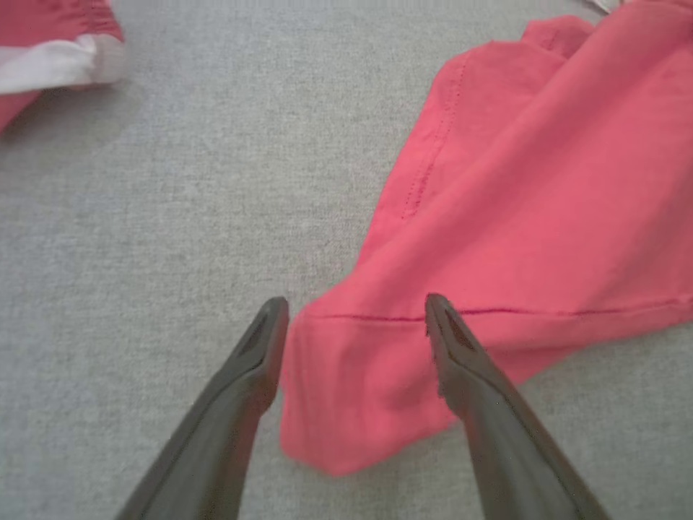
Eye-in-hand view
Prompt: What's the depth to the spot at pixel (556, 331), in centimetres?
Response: 11.2 cm

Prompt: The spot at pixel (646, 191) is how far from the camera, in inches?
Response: 5.1 in

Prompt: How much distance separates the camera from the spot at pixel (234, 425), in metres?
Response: 0.067 m

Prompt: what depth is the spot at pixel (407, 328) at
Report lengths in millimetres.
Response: 111 mm

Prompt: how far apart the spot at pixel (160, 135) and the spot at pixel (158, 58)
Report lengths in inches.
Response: 2.1 in

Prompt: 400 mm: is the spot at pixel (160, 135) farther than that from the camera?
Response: No

